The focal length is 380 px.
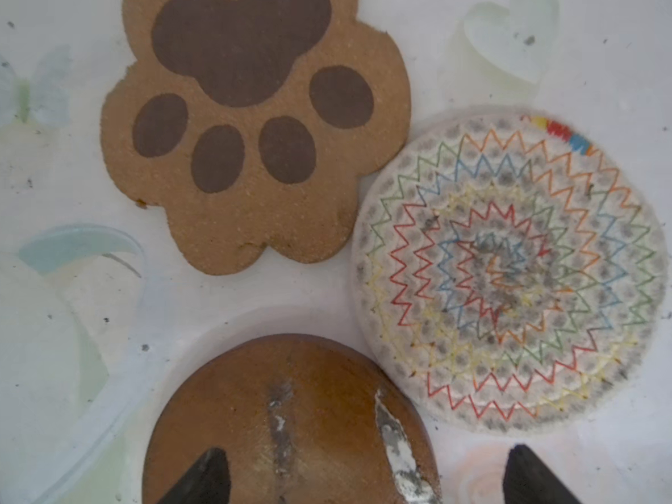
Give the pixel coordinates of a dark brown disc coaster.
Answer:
(304, 457)

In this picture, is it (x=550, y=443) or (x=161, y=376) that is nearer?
(x=550, y=443)

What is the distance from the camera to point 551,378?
0.12m

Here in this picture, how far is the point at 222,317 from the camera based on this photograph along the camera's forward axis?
0.15 meters

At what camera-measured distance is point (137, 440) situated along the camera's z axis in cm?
16.0

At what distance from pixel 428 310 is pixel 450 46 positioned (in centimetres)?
9.0

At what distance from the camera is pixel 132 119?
155 millimetres

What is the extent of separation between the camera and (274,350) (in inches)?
5.48

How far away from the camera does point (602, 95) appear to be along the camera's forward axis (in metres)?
0.13

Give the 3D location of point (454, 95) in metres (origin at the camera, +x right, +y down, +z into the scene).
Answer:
(0.044, -0.054, 0.137)

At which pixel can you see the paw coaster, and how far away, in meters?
(250, 102), 0.146 meters

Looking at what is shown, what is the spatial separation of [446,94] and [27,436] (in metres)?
0.21

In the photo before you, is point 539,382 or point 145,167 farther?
point 145,167

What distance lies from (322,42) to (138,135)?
0.08 meters

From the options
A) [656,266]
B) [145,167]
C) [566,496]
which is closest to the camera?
[566,496]

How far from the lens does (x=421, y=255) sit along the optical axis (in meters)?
0.14

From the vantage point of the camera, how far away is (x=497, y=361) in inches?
5.04

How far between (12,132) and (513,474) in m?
0.22

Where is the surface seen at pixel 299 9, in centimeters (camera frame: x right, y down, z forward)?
(-1.3, -8.4, 14.3)
